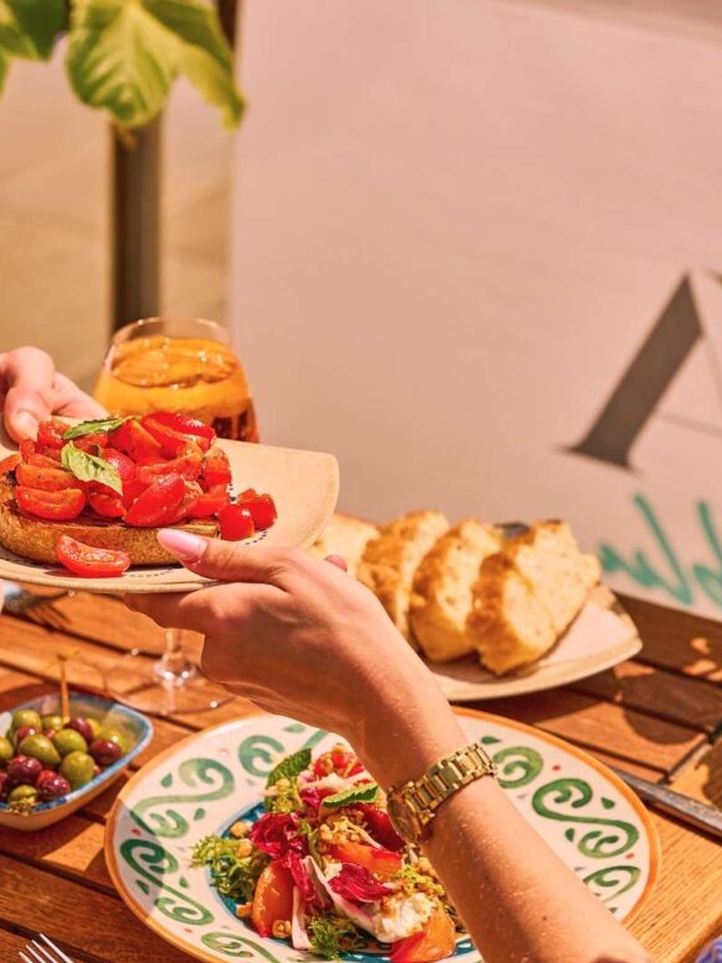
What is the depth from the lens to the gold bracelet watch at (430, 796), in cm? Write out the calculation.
Opposite edges: (393, 825), (492, 762)
Actual span across the view ~ 5.5 cm
Apparent span = sqrt((492 - 393)**2 + (825 - 762)**2) = 117 px
Focal length ~ 2810 px
Depth = focal length * actual span / apparent span = 2810 * 5.5 / 117 = 132.1 cm
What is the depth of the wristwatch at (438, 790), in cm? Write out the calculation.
Opposite edges: (393, 825), (491, 760)
Actual span across the view ~ 5.5 cm
Apparent span = sqrt((491 - 393)**2 + (825 - 760)**2) = 118 px
Depth = focal length * actual span / apparent span = 2810 * 5.5 / 118 = 131.0 cm
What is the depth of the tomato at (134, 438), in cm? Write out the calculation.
Opposite edges: (121, 425), (163, 461)
Actual span across the view ~ 2.9 cm
Apparent span = sqrt((163 - 121)**2 + (461 - 425)**2) = 55 px
Depth = focal length * actual span / apparent span = 2810 * 2.9 / 55 = 148.2 cm
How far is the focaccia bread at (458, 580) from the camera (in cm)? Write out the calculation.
Opposite edges: (469, 519), (431, 662)
Actual span across the view ~ 8.9 cm
Apparent span = sqrt((469 - 431)**2 + (662 - 519)**2) = 148 px
Depth = focal length * actual span / apparent span = 2810 * 8.9 / 148 = 169.0 cm
